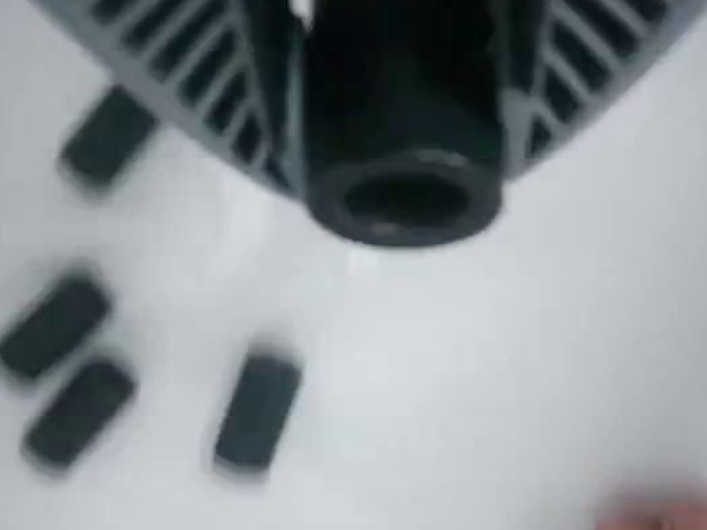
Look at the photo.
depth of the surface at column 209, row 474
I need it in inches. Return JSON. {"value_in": 12.7}
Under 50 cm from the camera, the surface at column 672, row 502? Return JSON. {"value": true}
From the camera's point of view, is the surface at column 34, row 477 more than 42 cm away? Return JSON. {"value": false}
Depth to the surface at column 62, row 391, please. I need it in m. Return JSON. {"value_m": 0.317}
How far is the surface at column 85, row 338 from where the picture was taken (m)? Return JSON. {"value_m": 0.335}
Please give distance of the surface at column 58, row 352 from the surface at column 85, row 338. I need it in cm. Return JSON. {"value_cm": 1.6}
